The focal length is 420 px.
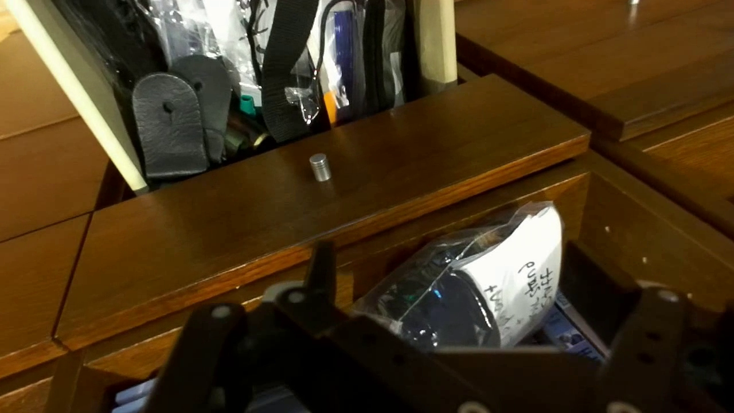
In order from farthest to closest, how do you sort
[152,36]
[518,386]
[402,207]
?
[152,36]
[402,207]
[518,386]

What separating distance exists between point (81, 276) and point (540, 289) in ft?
1.002

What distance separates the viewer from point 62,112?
0.512 metres

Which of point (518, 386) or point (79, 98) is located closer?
point (518, 386)

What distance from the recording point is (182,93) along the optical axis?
33.9 centimetres

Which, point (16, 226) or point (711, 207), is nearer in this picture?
point (711, 207)

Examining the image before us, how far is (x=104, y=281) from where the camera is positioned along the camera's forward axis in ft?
0.883

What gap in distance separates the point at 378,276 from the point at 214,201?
0.445ft

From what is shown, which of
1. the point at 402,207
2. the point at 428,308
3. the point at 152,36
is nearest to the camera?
the point at 428,308

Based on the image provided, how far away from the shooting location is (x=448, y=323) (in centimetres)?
21.8

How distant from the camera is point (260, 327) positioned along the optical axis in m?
0.112

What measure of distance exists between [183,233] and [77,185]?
159 mm

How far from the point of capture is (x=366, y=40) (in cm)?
35.1

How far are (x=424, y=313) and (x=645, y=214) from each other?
0.493 feet

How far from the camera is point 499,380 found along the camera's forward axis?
0.087 meters

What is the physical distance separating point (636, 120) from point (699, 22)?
18.6cm

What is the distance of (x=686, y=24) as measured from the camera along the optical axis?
38.8 centimetres

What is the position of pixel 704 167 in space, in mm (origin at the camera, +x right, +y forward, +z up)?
(254, 320, 32)

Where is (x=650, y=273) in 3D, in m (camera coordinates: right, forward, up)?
(0.176, 0.265, -0.041)

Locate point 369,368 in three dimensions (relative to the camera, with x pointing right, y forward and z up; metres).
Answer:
(0.000, 0.083, -0.031)

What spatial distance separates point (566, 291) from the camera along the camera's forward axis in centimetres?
15.8

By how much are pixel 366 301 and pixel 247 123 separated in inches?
8.83

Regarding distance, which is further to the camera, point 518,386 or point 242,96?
point 242,96
